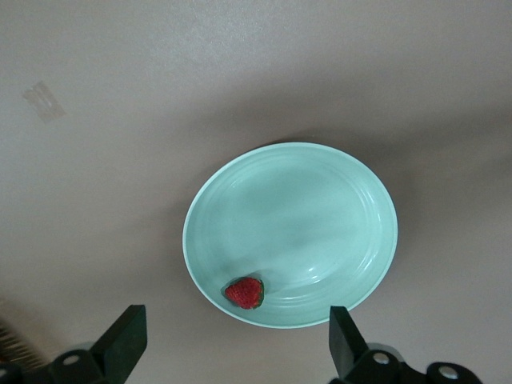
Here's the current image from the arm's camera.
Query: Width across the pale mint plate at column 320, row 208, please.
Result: 19.3 cm
